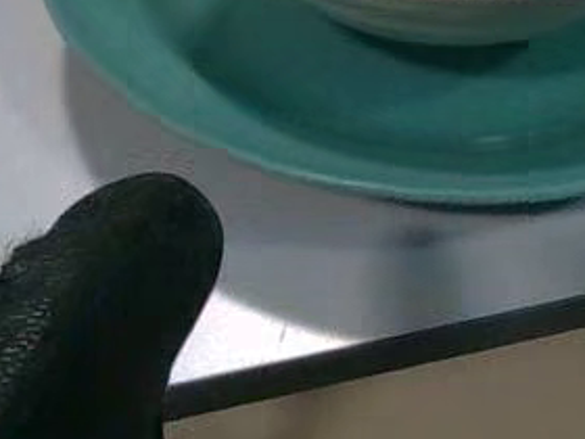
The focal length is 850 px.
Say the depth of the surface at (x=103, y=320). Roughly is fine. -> 7cm
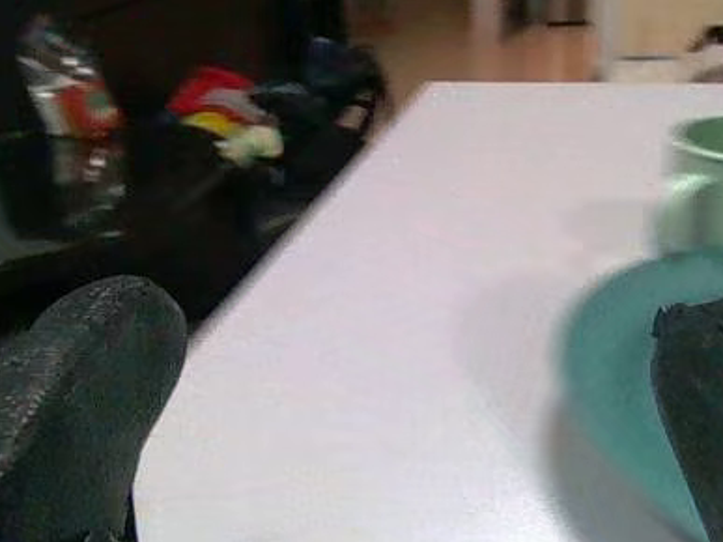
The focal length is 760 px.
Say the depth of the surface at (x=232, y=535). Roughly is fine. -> 27cm
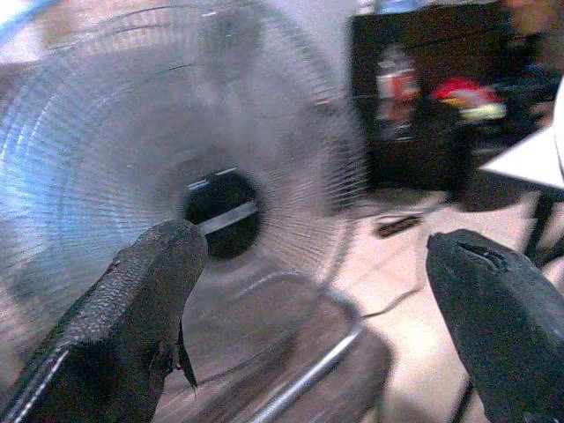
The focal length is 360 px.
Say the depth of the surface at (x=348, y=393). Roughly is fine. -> 49cm
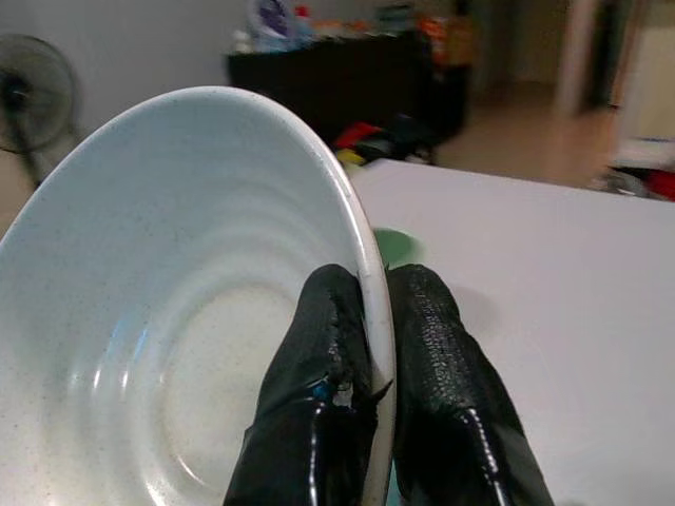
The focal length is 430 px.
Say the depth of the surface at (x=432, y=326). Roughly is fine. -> 7cm
